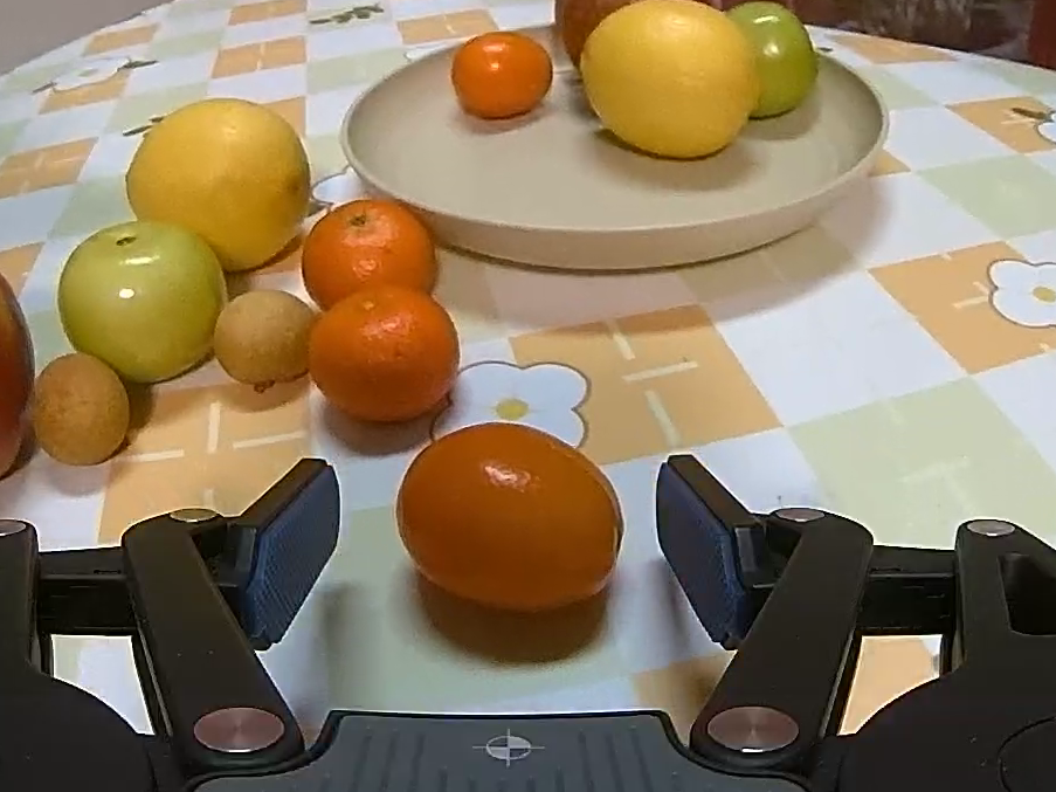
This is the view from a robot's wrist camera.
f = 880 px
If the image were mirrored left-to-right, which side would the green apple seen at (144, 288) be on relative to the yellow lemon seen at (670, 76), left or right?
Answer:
Right.
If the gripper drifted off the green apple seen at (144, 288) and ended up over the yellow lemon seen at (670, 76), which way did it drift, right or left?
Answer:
Right.
